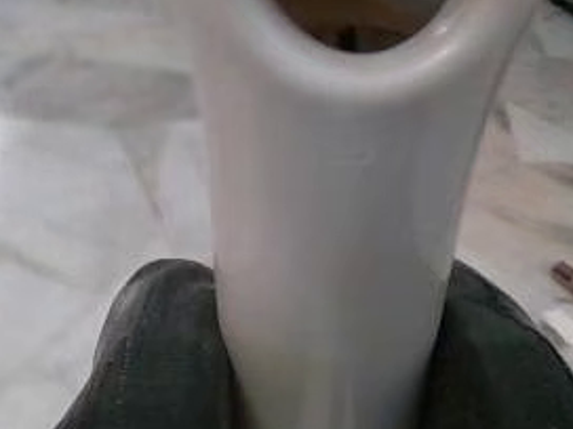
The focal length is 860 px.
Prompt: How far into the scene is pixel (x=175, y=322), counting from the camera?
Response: Relative to the camera, pixel (x=175, y=322) sits at a depth of 7.8 centimetres.

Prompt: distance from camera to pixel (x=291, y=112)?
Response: The z-distance from the camera to pixel (x=291, y=112) is 6.1 centimetres.

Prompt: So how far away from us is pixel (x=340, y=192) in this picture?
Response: Relative to the camera, pixel (x=340, y=192) sits at a depth of 6.4 centimetres.

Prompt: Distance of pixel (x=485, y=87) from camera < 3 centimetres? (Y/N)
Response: N.

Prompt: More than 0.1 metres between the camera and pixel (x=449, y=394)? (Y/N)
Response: N.

